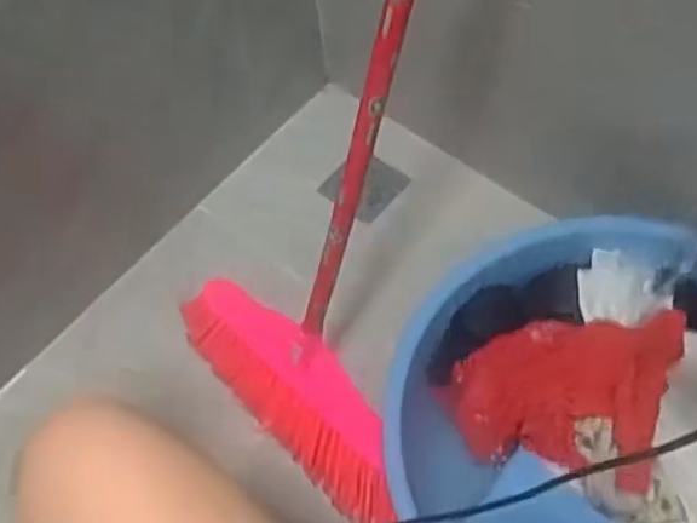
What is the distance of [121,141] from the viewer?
0.92 meters

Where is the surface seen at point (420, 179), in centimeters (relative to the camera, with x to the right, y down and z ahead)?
(10.2, -11.6, 110.3)

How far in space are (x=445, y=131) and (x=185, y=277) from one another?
0.41 m

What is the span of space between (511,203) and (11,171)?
0.65m

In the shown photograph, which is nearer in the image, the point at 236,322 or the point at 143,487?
the point at 143,487

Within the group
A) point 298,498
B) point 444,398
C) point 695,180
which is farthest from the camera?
point 298,498

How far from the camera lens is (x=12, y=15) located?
726 millimetres

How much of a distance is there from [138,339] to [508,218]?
0.53 metres

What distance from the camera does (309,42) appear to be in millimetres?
1058

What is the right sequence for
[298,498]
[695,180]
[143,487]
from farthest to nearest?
[298,498], [695,180], [143,487]

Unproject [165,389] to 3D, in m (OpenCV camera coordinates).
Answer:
(-0.238, 0.166, 0.997)

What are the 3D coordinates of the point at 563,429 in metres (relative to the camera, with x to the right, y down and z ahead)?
(0.199, 0.155, 0.722)

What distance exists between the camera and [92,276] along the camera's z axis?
98.4 cm

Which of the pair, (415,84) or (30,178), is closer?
(30,178)

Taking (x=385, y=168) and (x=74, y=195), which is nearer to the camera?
(x=74, y=195)

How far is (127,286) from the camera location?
99.7 cm

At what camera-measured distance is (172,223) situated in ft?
3.40

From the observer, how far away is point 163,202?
1017 mm

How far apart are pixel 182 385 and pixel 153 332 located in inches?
3.11

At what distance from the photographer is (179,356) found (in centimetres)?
100.5

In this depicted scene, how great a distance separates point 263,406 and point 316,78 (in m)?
0.49

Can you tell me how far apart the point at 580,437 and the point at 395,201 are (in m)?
0.40

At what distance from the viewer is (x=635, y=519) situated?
0.68m
